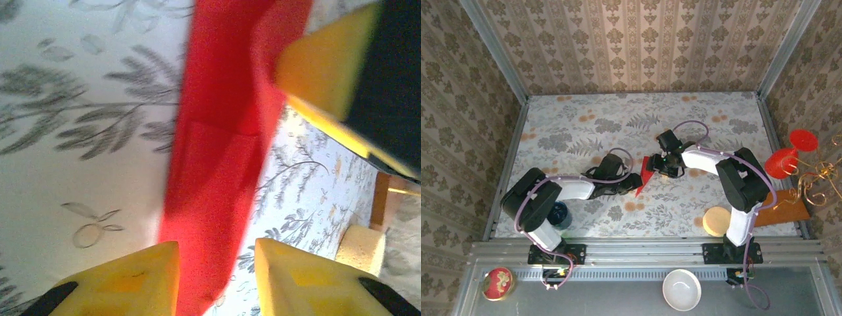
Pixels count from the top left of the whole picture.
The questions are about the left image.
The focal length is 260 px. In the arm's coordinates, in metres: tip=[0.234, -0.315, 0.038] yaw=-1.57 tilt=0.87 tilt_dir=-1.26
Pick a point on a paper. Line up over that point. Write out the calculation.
Paper: at (220, 139)
Going straight down, the gripper lands at: (181, 233)
Error right in the picture: about 0.022 m
Error up in the picture: about 0.038 m
Picture right, in the arm's axes = (cos(yaw), sin(yaw)) = (cos(-1.57), sin(-1.57)) = (0.001, -1.000)
Picture up, in the arm's axes = (-sin(yaw), cos(yaw)) = (1.000, 0.001)
Move = error right * picture right + error up * picture up = 0.022 * (0.001, -1.000) + 0.038 * (1.000, 0.001) = (0.038, -0.022) m
Target = tip + move = (0.234, -0.315) + (0.038, -0.022) = (0.272, -0.337) m
Distance to move = sqrt(0.038^2 + (-0.022)^2) = 0.044 m
Lined up already (within 0.02 m)? 0.044 >= 0.02, so no
